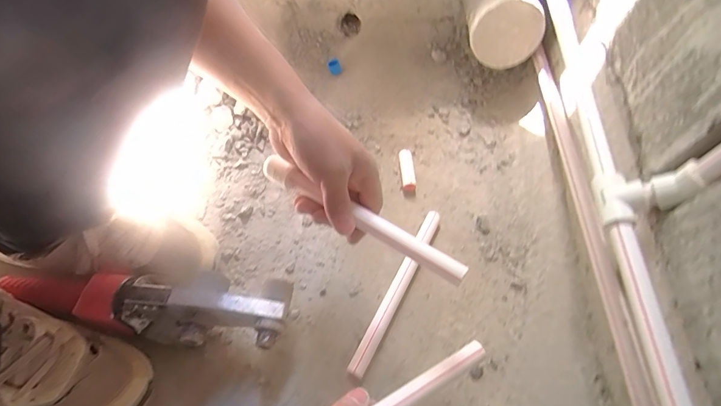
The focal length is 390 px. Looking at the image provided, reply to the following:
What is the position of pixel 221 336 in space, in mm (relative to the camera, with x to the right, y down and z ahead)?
(-171, 163, 477)

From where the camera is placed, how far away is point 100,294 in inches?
16.82

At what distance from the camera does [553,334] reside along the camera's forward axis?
477 mm

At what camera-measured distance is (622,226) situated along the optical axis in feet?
1.184

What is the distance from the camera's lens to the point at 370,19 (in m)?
0.745

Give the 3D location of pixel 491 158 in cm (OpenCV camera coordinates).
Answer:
(21.4, -7.4, 63.8)

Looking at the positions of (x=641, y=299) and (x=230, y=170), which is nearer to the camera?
(x=641, y=299)

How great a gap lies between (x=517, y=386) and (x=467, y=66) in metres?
0.548

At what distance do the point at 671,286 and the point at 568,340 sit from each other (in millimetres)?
154

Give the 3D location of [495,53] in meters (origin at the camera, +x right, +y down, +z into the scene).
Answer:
(0.223, -0.246, 0.642)

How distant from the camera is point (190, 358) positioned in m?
0.461

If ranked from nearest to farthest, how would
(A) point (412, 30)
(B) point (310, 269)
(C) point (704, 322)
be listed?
1. (C) point (704, 322)
2. (B) point (310, 269)
3. (A) point (412, 30)

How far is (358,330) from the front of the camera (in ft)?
1.604

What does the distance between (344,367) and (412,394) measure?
12.5cm

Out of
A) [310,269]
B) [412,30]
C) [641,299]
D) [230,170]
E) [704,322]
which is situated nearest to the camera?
[704,322]

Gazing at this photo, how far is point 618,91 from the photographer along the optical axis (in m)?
0.457

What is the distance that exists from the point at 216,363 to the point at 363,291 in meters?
0.198

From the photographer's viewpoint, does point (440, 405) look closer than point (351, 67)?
Yes

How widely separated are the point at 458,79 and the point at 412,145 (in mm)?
177

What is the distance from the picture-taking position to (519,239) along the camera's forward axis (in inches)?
21.83

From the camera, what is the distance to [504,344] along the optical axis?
19.23 inches

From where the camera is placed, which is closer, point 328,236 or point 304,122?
point 304,122

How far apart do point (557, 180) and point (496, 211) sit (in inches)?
3.81
